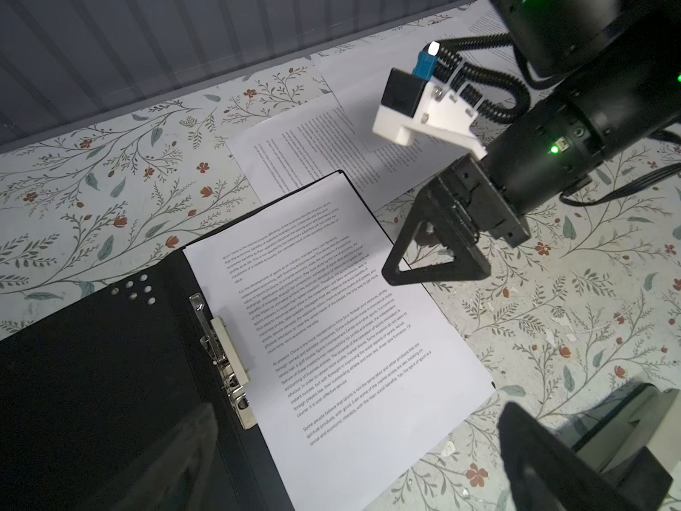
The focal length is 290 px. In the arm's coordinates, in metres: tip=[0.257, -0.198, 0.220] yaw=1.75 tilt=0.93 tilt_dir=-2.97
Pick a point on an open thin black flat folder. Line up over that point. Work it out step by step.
Open thin black flat folder: pixel (58, 375)
Going straight down, the gripper lands at: (351, 414)
Error right in the picture ≈ -0.291 m
Error up in the picture ≈ 0.034 m
Picture right, in the arm's axes = (cos(yaw), sin(yaw)) = (cos(1.75), sin(1.75)) = (-0.178, 0.984)
Picture up, in the arm's axes = (-sin(yaw), cos(yaw)) = (-0.984, -0.178)
Move = error right · picture right + error up · picture up = -0.291 · (-0.178, 0.984) + 0.034 · (-0.984, -0.178) = (0.018, -0.292) m
Goal = tip + move = (0.257, -0.198) + (0.018, -0.292) = (0.275, -0.490) m
Length of the move = √(0.018² + (-0.292)²) = 0.293 m
Lined up already (within 0.02 m)? 0.293 ≥ 0.02, so no
